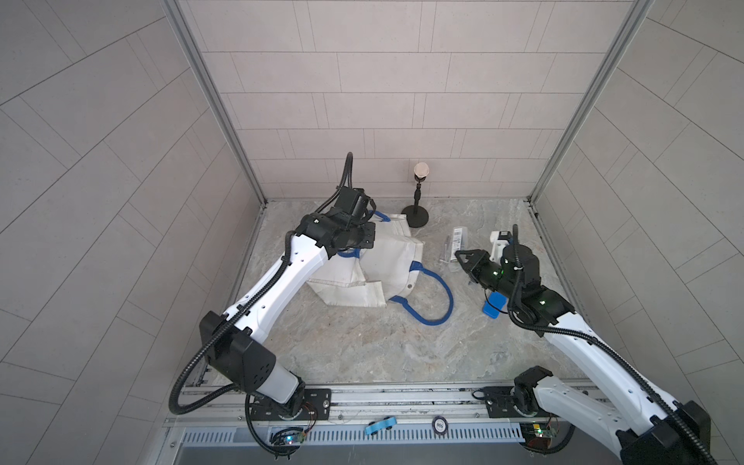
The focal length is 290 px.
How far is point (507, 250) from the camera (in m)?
0.597
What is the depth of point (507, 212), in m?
1.186
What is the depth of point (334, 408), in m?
0.743
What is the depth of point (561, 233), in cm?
106.4
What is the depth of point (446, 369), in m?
0.802
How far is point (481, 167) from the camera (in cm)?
115.1
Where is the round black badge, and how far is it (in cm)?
(440, 424), 71.2 cm
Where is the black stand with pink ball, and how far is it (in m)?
(421, 170), 0.948 m
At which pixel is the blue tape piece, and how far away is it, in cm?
(391, 422), 69.9 cm
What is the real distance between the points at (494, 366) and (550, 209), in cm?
66.4
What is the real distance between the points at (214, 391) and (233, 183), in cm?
77.9
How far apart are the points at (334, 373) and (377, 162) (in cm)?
74.4
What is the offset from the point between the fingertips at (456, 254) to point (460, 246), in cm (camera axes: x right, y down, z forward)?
1.3, -2.1, 0.1
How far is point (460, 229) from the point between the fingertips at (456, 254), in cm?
7.5
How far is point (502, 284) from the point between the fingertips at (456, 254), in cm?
16.7
